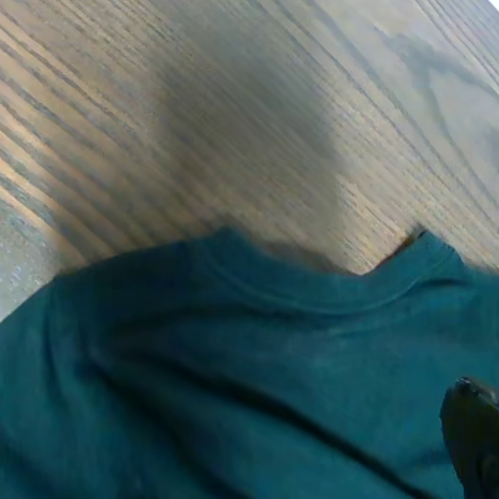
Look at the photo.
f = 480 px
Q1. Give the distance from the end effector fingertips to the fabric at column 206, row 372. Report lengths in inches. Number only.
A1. 6.1

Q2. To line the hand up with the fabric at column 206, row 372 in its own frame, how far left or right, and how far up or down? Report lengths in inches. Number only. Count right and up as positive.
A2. [-0.3, -3.9]

